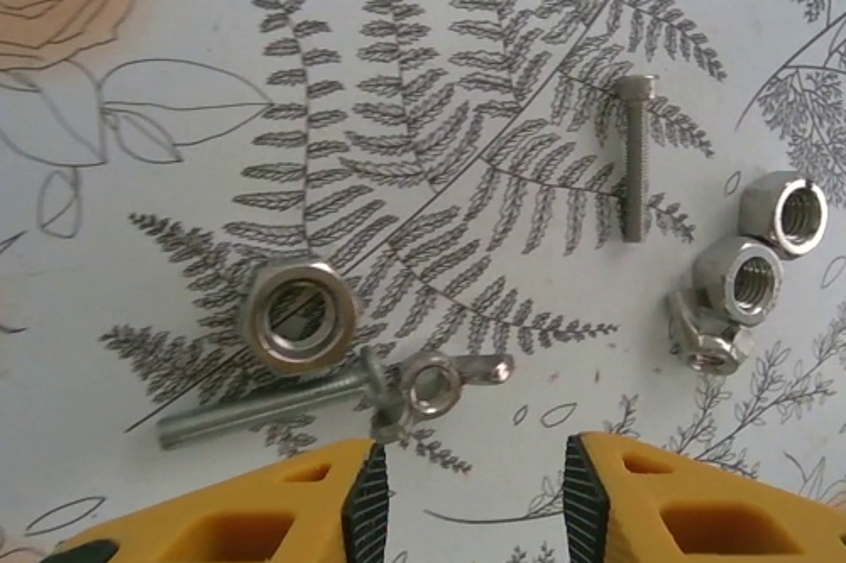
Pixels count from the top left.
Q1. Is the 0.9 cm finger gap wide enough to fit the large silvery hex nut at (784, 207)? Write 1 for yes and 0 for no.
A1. 0

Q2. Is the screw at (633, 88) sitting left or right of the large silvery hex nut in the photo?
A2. left

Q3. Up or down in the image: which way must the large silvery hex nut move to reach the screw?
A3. up

